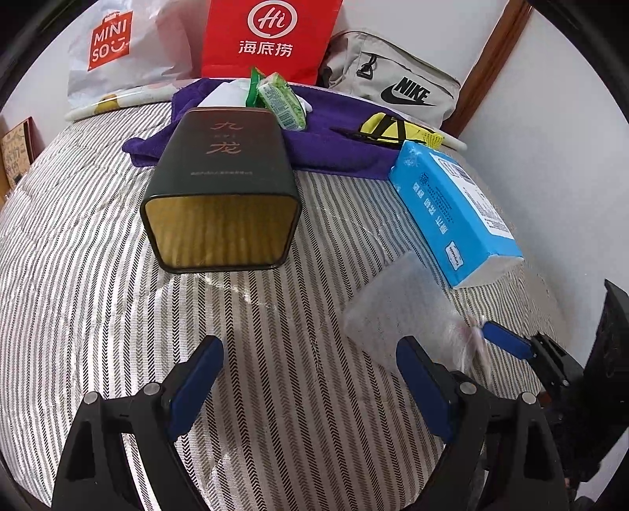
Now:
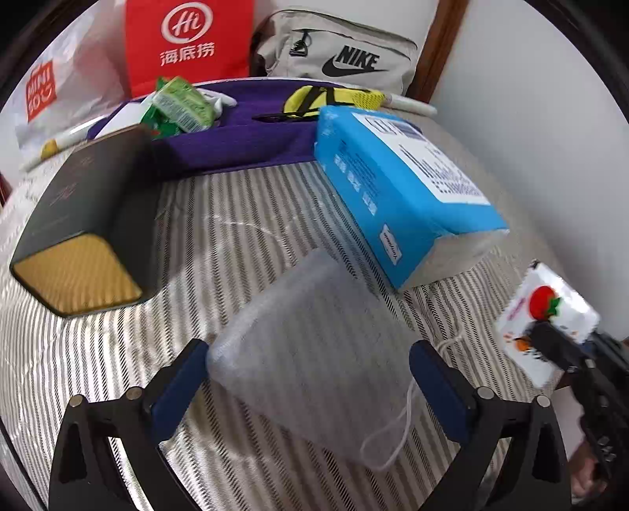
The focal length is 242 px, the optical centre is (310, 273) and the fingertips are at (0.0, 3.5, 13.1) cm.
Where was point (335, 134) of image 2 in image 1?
[418, 167]
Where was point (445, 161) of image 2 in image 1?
[488, 203]
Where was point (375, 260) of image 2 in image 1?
[437, 264]
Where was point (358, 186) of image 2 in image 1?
[433, 211]
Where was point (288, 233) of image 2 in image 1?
[382, 235]
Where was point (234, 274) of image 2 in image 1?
[352, 259]
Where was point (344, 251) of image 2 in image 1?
[419, 255]
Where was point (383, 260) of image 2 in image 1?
[444, 265]
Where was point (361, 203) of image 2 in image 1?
[433, 223]
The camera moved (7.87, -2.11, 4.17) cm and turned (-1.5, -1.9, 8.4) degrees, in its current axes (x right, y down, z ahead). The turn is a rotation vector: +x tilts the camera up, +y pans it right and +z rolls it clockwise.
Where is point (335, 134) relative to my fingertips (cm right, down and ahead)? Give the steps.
Match in image 1: (418, 167)
Lens distortion: too large to triangulate
Depth ≈ 16.0 cm
Right of the camera ≈ 1.9 cm
Down from the camera ≈ -10.4 cm
From the fingertips = (right, down, depth) - fingertips = (1.9, -10.4, 16.0) - (0.0, 3.5, 13.1) = (1.9, -13.9, 2.9) cm
Is that point where the fingertips would close? no
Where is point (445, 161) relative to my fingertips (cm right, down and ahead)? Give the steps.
Match in image 1: (488, 203)
Lens distortion: too large to triangulate
Depth ≈ 14.6 cm
Right of the camera ≈ 10.0 cm
Down from the camera ≈ -8.3 cm
From the fingertips = (right, down, depth) - fingertips = (10.0, -8.3, 14.6) - (0.0, 3.5, 13.1) = (10.0, -11.8, 1.5) cm
Is that point where the fingertips would close? no
